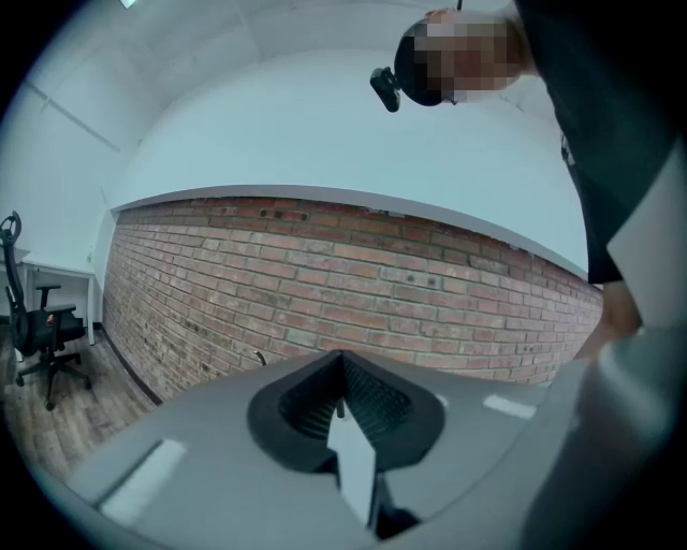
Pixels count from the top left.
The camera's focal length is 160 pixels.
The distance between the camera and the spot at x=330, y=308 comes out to 0.567 m.
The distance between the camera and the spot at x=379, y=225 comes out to 0.595 m.
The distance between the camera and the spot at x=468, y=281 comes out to 0.542 m.
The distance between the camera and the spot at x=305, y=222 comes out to 0.617 m.
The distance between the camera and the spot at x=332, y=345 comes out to 0.549 m.
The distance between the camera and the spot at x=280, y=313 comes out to 0.577 m.
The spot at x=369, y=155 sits 0.485 m from the camera.
